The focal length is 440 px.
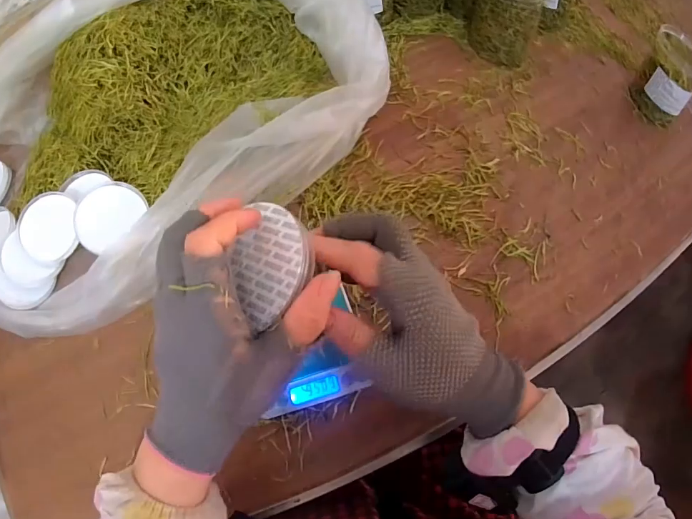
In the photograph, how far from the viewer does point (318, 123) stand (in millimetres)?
414

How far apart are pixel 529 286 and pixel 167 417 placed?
0.35 meters

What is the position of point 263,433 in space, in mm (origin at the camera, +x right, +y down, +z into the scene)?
(-68, 153, 362)

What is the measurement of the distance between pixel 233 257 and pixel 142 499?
6.33 inches

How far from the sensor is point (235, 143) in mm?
388

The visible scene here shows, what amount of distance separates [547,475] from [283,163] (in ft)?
1.20

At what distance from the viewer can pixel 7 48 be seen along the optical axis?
401mm

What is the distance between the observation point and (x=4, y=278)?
0.39 m

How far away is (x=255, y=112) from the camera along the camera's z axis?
0.43 meters

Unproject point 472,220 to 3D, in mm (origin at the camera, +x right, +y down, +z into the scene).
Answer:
(131, -40, 439)

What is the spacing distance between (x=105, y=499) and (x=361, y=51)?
459 mm

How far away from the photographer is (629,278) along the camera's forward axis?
418 mm

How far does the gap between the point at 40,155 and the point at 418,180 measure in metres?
0.48

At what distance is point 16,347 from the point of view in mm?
397

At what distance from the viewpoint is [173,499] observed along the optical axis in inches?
8.78

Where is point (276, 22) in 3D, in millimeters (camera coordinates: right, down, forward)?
(-75, -315, 520)

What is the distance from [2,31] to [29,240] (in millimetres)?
394

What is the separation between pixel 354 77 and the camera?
0.43 meters
